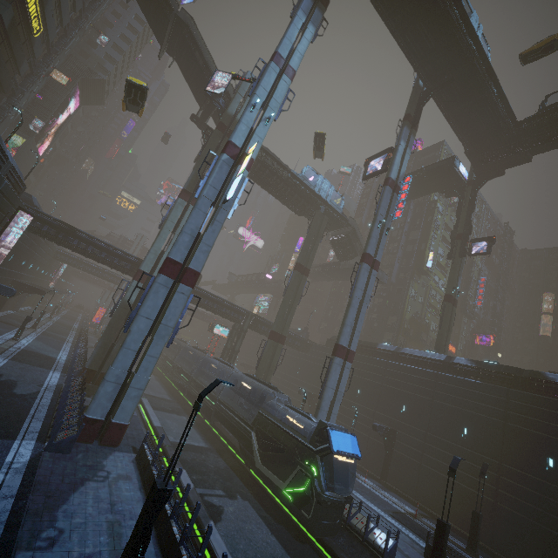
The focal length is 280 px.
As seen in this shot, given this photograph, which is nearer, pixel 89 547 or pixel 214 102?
pixel 89 547

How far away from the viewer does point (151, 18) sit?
3131cm

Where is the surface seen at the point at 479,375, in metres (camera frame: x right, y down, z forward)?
(19.15, 9.22, 26.70)

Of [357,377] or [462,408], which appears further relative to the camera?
[357,377]

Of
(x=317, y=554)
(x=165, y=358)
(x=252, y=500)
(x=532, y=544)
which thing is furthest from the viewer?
(x=165, y=358)

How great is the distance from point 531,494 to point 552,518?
1.44 m

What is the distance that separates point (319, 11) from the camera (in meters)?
24.0

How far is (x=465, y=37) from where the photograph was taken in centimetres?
2705

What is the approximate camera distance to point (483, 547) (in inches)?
803

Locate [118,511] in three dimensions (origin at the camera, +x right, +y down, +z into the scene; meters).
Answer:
(-5.83, 8.43, 10.12)

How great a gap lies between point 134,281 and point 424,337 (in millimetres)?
49366

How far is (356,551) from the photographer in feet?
47.2

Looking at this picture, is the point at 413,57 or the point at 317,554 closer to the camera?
the point at 317,554

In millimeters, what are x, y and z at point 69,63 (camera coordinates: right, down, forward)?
(-38588, -39711, 51344)

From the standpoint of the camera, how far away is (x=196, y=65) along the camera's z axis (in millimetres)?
31531

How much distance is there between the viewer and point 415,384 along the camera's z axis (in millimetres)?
30438

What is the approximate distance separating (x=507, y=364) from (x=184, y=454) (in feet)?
282

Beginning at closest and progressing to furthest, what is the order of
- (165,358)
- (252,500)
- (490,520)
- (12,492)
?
(12,492), (252,500), (490,520), (165,358)

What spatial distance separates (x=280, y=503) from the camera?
681 inches

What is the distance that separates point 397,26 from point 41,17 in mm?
39388

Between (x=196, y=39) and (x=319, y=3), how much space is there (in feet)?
46.8

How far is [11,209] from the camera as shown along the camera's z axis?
23.6 meters

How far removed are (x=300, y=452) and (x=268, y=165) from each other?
103 ft
